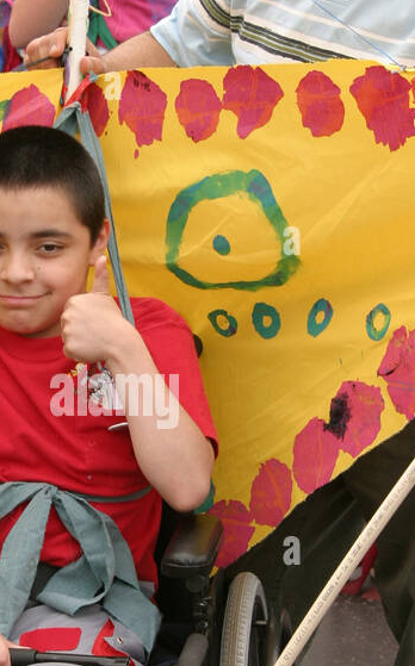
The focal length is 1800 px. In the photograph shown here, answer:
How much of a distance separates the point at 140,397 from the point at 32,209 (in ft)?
1.16

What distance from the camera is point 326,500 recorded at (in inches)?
132

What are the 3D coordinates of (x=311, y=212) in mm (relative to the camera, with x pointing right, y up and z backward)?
(175, 202, -3057)

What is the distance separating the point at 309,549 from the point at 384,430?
0.51 metres

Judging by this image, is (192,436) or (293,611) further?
(293,611)

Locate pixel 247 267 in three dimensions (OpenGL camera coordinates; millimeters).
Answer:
(68, 112, -3114)

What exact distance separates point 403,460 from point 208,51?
853 mm

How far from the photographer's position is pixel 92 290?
3.06 m

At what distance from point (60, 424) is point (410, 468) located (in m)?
0.63

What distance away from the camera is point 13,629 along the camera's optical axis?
2676 mm

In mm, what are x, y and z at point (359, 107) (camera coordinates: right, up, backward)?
(246, 364, -2962)

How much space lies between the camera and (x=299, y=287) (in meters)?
3.08

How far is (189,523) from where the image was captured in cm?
287

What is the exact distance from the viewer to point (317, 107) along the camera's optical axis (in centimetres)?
301

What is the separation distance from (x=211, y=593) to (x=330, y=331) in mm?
487

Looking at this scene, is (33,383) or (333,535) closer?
(33,383)

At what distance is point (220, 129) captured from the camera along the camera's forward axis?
311cm

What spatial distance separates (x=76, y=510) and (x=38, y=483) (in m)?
0.08

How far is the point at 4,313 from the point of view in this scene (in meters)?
2.86

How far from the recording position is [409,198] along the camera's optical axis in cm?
295
